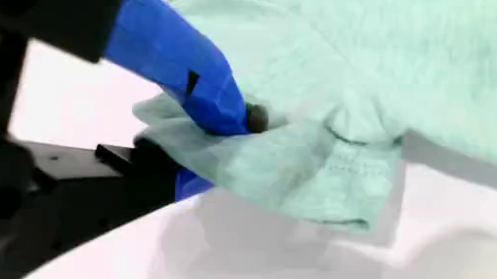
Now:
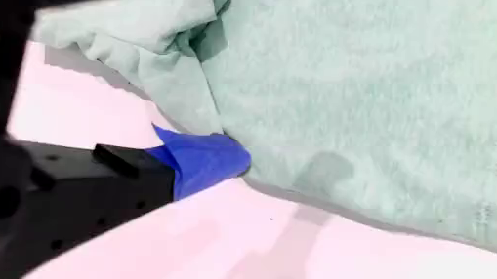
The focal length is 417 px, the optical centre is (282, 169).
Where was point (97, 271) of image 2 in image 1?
out of view
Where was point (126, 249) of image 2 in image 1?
out of view
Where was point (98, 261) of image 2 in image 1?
out of view
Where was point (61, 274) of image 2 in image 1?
out of view
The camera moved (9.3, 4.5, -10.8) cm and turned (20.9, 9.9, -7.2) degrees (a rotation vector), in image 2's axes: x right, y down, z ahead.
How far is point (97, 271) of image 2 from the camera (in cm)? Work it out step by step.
Same point in image 1: out of view, so can't triangulate
Estimated depth: about 18.7 cm
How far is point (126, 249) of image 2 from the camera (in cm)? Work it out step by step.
Same point in image 1: out of view, so can't triangulate
Estimated depth: about 18.5 cm
